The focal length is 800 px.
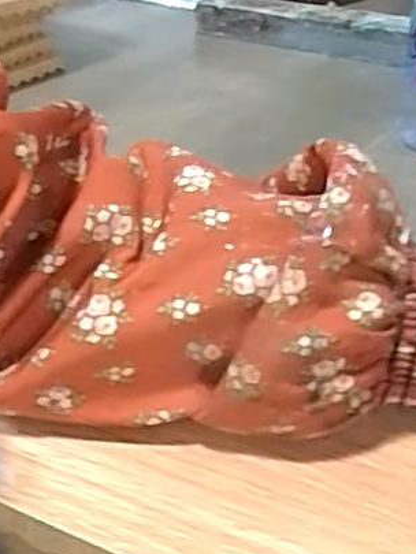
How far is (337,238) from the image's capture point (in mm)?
239

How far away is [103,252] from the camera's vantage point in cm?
26.5

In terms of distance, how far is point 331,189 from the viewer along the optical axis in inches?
9.70

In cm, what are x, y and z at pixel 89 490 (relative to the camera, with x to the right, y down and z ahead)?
(-3.6, 6.3, 25.0)

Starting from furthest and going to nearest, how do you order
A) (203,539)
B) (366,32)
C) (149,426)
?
1. (366,32)
2. (149,426)
3. (203,539)

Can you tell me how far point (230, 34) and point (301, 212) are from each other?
643 mm

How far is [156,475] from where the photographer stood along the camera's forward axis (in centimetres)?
25.7

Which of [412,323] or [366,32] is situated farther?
[366,32]

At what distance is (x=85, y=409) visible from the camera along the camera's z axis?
261 millimetres

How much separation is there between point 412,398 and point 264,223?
70 mm

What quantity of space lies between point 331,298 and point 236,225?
0.04m

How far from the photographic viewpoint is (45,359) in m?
0.25

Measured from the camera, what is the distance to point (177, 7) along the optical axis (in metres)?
0.99

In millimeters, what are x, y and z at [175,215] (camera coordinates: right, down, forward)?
(-10, -20, 259)

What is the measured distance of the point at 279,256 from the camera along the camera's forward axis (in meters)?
0.25

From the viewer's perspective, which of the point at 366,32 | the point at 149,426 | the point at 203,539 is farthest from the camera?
the point at 366,32

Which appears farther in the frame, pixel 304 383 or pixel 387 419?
pixel 387 419

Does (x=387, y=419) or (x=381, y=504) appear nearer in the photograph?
(x=381, y=504)

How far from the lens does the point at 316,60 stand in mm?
791

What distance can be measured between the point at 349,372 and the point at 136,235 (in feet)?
0.26

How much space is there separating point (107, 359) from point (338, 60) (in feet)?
2.00

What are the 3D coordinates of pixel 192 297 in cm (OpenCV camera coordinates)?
(-0.5, 0.6, 24.5)

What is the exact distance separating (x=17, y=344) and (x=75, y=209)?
50 millimetres
